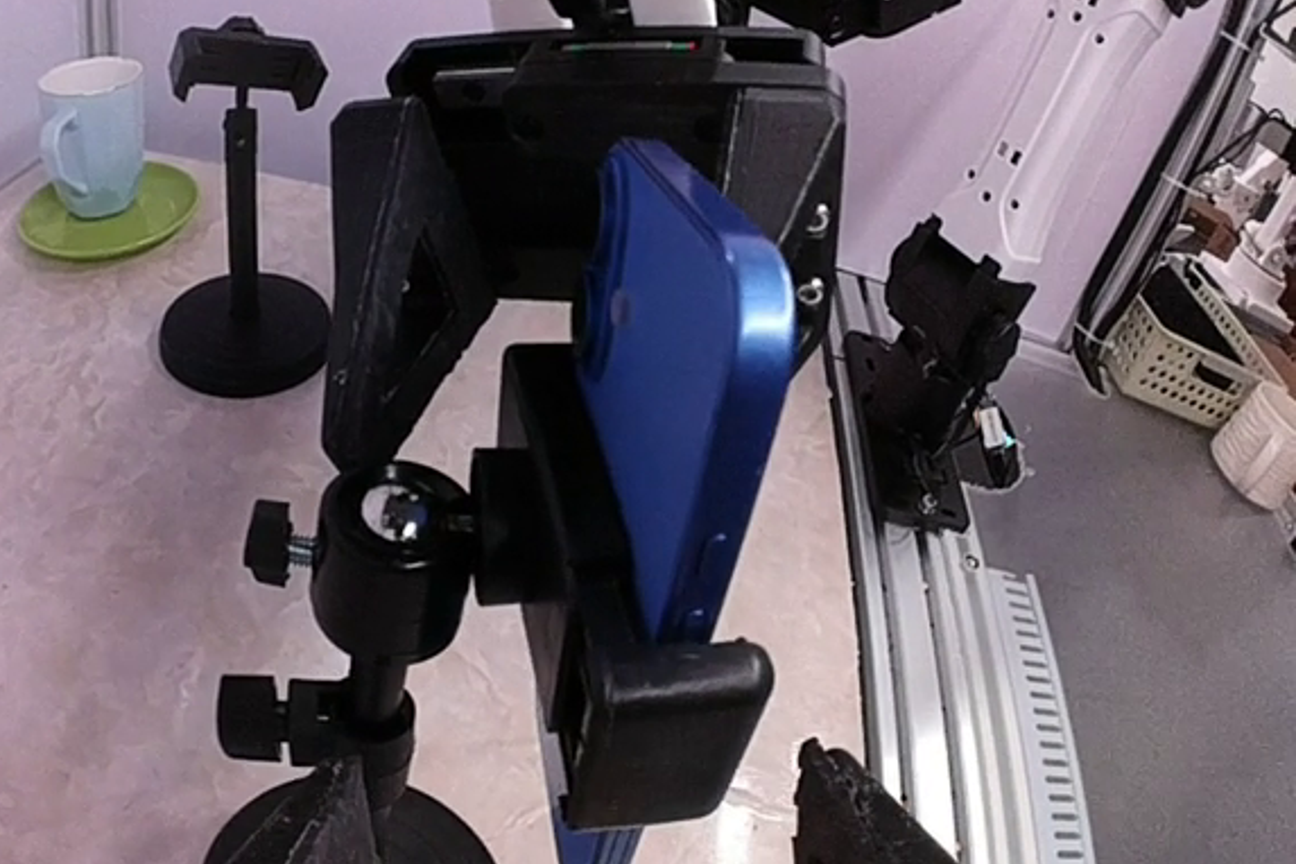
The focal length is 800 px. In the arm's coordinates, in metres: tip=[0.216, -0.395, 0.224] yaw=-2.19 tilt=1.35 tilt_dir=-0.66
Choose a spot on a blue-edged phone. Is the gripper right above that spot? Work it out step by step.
Blue-edged phone: pixel (690, 329)
Where the gripper would land: (584, 795)
Offset right in the picture ≈ 0.001 m
Offset up in the picture ≈ 0.028 m
Picture right, in the arm's axes = (cos(yaw), sin(yaw)) = (cos(-2.19), sin(-2.19)) = (-0.580, -0.814)
Picture up, in the arm's axes = (-sin(yaw), cos(yaw)) = (0.814, -0.580)
Move = offset right * picture right + offset up * picture up = 0.001 * (-0.580, -0.814) + 0.028 * (0.814, -0.580) = (0.022, -0.017) m
Goal = tip + move = (0.216, -0.395) + (0.022, -0.017) = (0.238, -0.412) m
Length of the move = sqrt(0.022^2 + (-0.017)^2) = 0.028 m
Lined up (within 0.02 m)? 0.028 >= 0.02, so no
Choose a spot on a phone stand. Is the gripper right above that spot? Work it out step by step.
Phone stand: pixel (243, 335)
Where the gripper would land: (584, 795)
Offset right in the picture ≈ -0.169 m
Offset up in the picture ≈ 0.341 m
Picture right, in the arm's axes = (cos(yaw), sin(yaw)) = (cos(-2.19), sin(-2.19)) = (-0.580, -0.814)
Picture up, in the arm's axes = (-sin(yaw), cos(yaw)) = (0.814, -0.580)
Move = offset right * picture right + offset up * picture up = -0.169 * (-0.580, -0.814) + 0.341 * (0.814, -0.580) = (0.376, -0.060) m
Goal = tip + move = (0.216, -0.395) + (0.376, -0.060) = (0.592, -0.455) m
Length of the move = sqrt(0.376^2 + (-0.060)^2) = 0.381 m
Lined up (within 0.02 m)? 0.381 >= 0.02, so no
